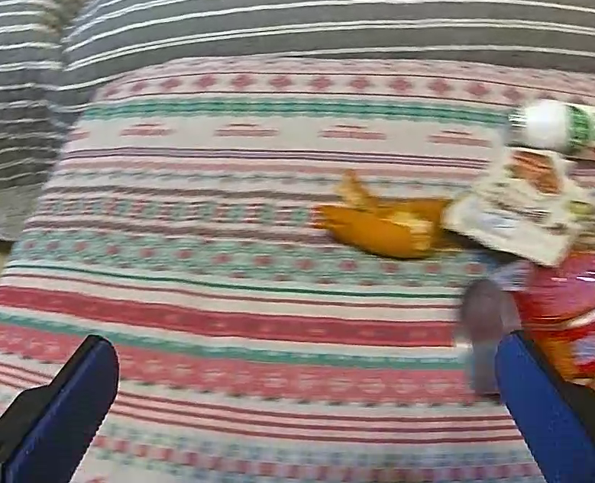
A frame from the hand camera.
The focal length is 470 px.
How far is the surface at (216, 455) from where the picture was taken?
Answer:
18.8cm or so.
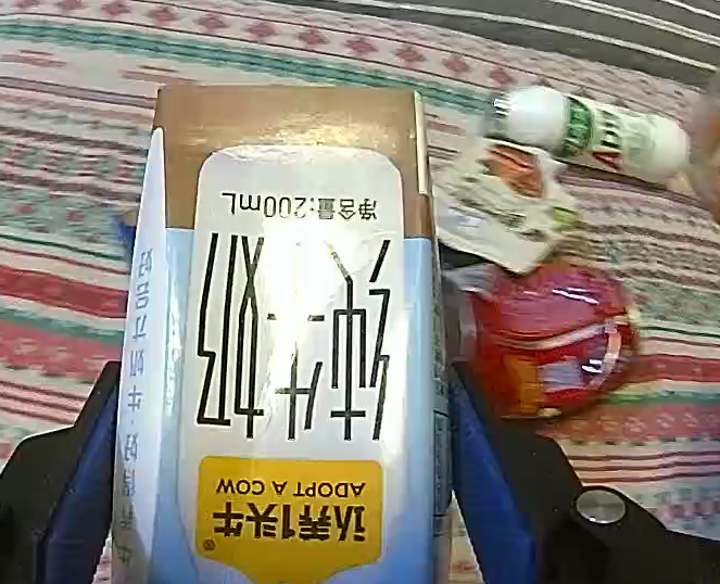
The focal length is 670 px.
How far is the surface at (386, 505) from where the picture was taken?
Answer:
9.1cm or so.
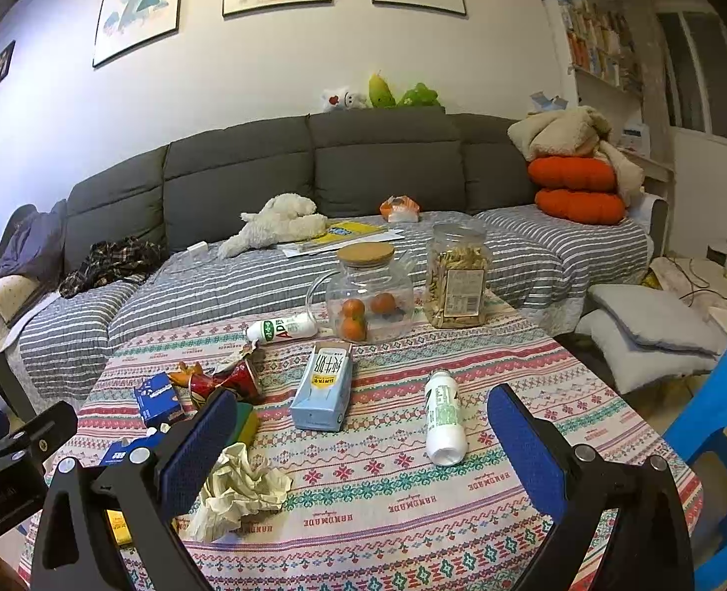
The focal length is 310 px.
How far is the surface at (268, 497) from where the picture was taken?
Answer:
21.9cm or so.
